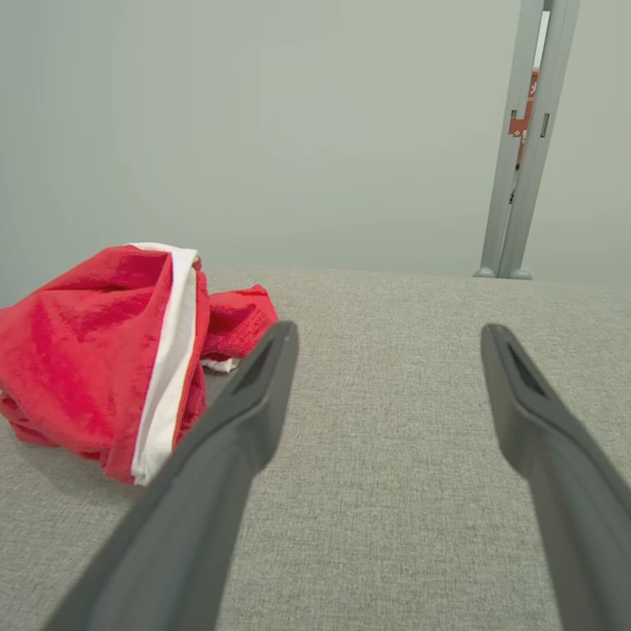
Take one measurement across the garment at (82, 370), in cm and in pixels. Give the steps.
Actual size: about 14.3 cm
Edges: (27, 442), (178, 248)
Apparent size = sqrt((178 - 27)^2 + (442 - 248)^2) = 246 px
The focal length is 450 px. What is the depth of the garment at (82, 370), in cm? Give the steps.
Distance from the camera = focal length * actual size / apparent size = 450 * 14.3 / 246 = 26.2 cm
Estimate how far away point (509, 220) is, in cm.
75.3
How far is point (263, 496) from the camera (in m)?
0.227
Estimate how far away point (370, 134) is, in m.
0.686
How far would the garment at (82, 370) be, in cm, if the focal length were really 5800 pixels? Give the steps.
Distance from the camera = focal length * actual size / apparent size = 5800 * 14.3 / 246 = 337.2 cm
